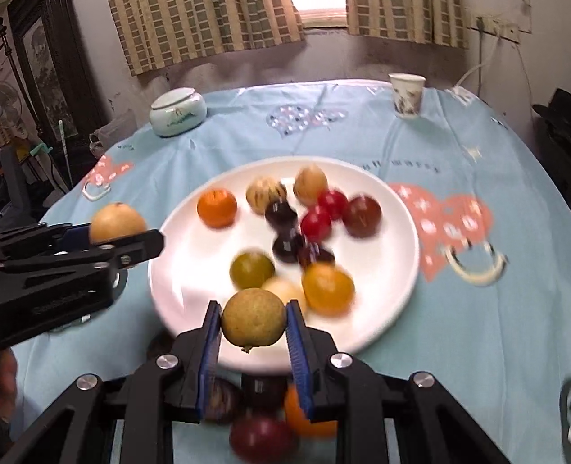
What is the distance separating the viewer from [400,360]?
185 mm

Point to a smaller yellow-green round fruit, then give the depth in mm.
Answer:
(253, 323), 107 mm

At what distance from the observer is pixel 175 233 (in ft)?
0.95

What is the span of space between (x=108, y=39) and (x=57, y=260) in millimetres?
1682

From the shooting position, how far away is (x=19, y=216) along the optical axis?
1.29 metres

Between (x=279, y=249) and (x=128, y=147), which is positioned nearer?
(x=279, y=249)

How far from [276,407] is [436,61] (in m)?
1.25

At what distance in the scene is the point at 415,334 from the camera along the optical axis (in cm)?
19.8

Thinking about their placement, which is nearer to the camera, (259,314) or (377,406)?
(377,406)

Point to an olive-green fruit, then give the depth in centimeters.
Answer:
(252, 269), 22.1 centimeters

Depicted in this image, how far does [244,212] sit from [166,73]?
4.237ft

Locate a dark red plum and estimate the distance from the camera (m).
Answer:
[363, 216], 0.253 m

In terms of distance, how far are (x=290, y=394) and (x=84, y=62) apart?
186.3 centimetres

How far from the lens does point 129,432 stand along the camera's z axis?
1.61 inches

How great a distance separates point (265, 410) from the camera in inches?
6.19

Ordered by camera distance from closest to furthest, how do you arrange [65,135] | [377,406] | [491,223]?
[377,406] < [491,223] < [65,135]

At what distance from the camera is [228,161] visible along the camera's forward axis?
430 millimetres

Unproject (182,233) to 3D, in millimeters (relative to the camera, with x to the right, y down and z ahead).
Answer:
(-115, 1, 296)

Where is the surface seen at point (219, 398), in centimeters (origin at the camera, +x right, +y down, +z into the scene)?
(-4.3, 11.5, 16.4)

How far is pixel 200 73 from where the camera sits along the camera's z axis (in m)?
1.15
